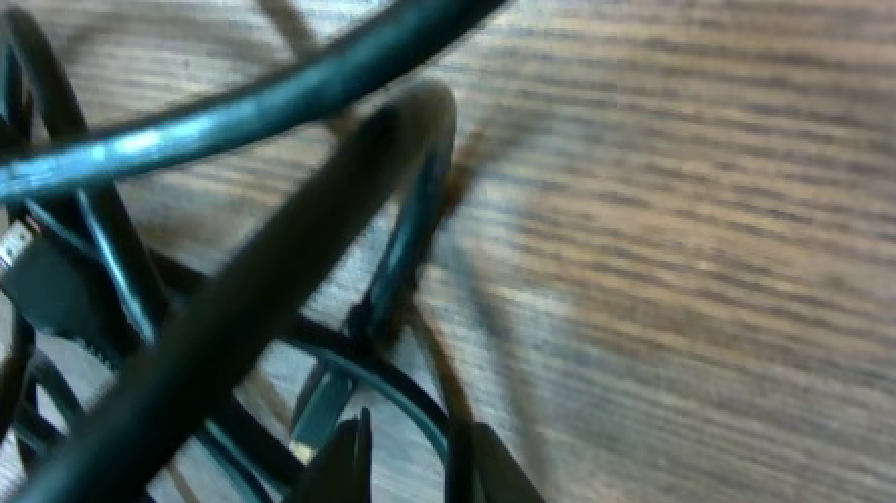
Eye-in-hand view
Query: Along the direction of approach, how far does the plug at [49, 287] lie ahead of the tips? Reply in plain English.
Result: It's 2.0in.
Query: Where is the plug at [49, 287] left-right relative to the gripper fingers, and how far? Reply in plain English.
Result: Something like 3.2in to the left.
